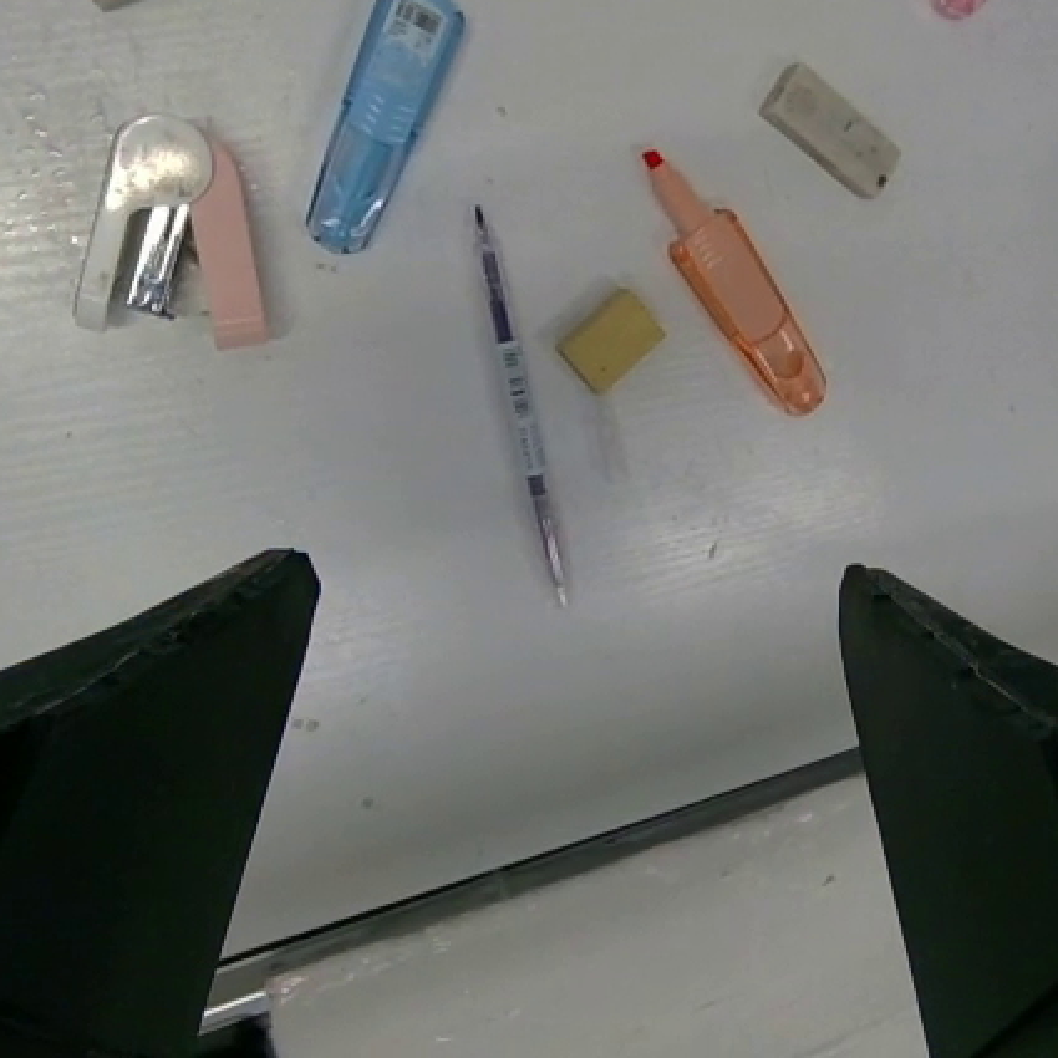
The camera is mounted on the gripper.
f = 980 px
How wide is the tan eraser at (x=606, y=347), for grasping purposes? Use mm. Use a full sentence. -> To grasp the tan eraser at (x=606, y=347), the gripper must open about 24 mm.
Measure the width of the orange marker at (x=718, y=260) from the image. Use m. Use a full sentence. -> The estimated width of the orange marker at (x=718, y=260) is 0.026 m.
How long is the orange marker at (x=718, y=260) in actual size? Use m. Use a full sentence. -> The true length of the orange marker at (x=718, y=260), not its pixel size, is 0.113 m.
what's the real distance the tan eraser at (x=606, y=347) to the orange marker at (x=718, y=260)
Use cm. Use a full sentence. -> The segment joining the tan eraser at (x=606, y=347) and the orange marker at (x=718, y=260) has a length of 5.1 cm.
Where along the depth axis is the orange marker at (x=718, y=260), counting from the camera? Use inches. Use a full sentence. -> From the lens, the orange marker at (x=718, y=260) is about 13.6 in away.
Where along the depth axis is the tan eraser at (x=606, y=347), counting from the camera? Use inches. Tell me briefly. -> The depth of the tan eraser at (x=606, y=347) is 13.4 in.
